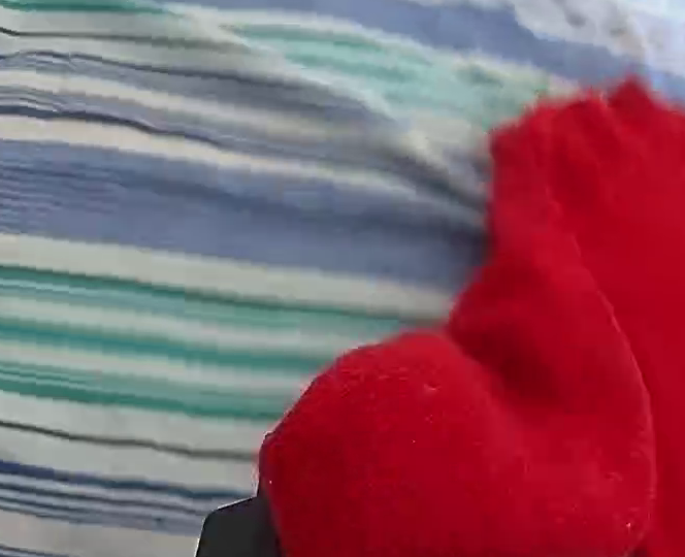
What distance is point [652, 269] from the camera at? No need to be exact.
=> It's about 291 mm away.
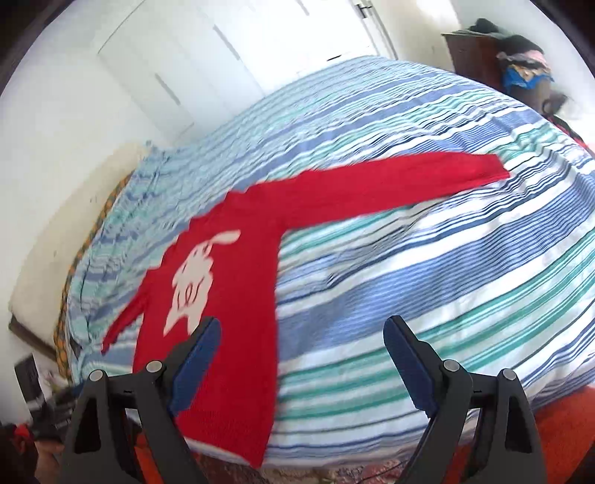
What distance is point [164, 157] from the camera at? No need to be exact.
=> It's about 1238 mm away.
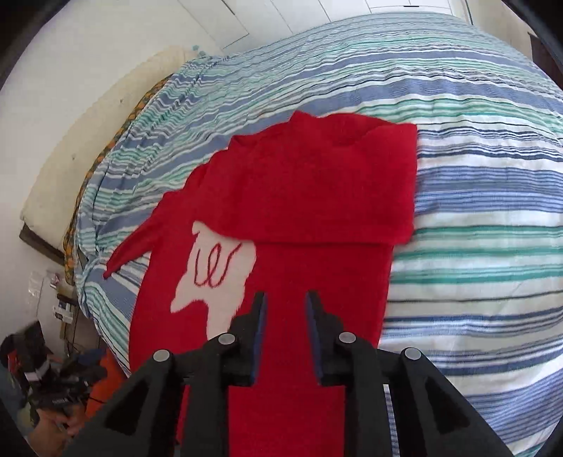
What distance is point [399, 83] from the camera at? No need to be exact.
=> It's about 233 mm away.
